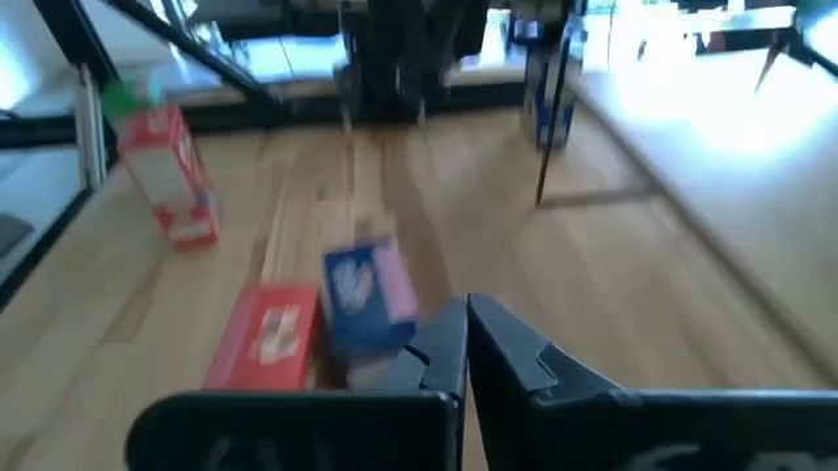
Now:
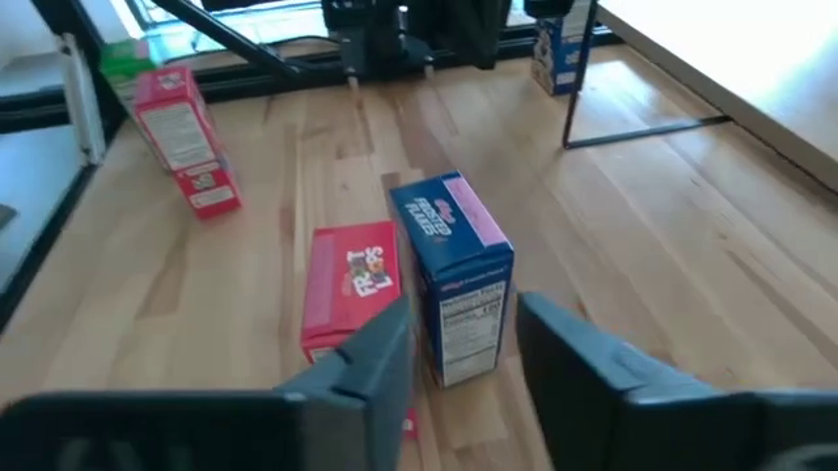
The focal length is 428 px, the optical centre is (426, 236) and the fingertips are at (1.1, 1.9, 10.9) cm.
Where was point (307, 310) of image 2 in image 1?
[210, 371]
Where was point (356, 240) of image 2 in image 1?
[278, 302]
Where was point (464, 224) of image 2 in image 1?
[378, 298]
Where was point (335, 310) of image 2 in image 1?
[234, 374]
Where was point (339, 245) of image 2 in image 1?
[261, 306]
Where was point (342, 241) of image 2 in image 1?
[264, 302]
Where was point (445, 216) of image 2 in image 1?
[363, 288]
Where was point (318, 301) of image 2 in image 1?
[224, 362]
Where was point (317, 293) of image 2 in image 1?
[226, 355]
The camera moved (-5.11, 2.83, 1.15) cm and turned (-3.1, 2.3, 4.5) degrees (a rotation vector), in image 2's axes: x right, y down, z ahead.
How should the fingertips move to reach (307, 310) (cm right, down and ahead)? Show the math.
In image 1: (210, 371)
Lens distortion: small
Corrected for the turn = (210, 371) rotated by (3.1, -2.3, -4.5) degrees = (202, 366)
Shift in x = 202 − 307 = -105 px
Pixels from centre = 202 − 426 = -224 px
Depth = (focal length × move right − pixels from centre × move ahead) / shift = (428 × (-5.11) − (-224) × 1.15) / (-105) = (-2187.08 − (-257.6)) / (-105) = -1929.48 / (-105) = 18.4 cm
Right of the camera = (x − centre x) × depth / focal length = (307 − 426) × 18.4 / 428 = -5.1 cm
Down from the camera = (y − centre y) × depth / focal length = (310 − 236) × 18.4 / 428 = 3.2 cm
From the fingertips = (right, down, depth) − fingertips = (-5.1, 3.2, 18.4) − (1.1, 1.9, 10.9) = (-6.2, 1.3, 7.5) cm
Between the fingers? no
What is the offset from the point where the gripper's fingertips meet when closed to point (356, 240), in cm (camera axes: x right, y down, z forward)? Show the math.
In image 1: (278, 302)
Lens distortion: small
Corrected for the turn = (278, 302) rotated by (3.1, -2.3, -4.5) degrees = (265, 291)
Shift in x = 265 − 356 = -91 px
Pixels from centre = 265 − 426 = -161 px
Depth = (focal length × move right − pixels from centre × move ahead) / shift = (428 × (-5.11) − (-161) × 1.15) / (-91) = (-2187.08 − (-185.15)) / (-91) = -2001.93 / (-91) = 22.0 cm
Right of the camera = (x − centre x) × depth / focal length = (356 − 426) × 22.0 / 428 = -3.6 cm
Down from the camera = (y − centre y) × depth / focal length = (240 − 236) × 22.0 / 428 = 0.2 cm
From the fingertips = (right, down, depth) − fingertips = (-3.6, 0.2, 22.0) − (1.1, 1.9, 10.9) = (-4.7, -1.7, 11.1) cm
Between the fingers? no
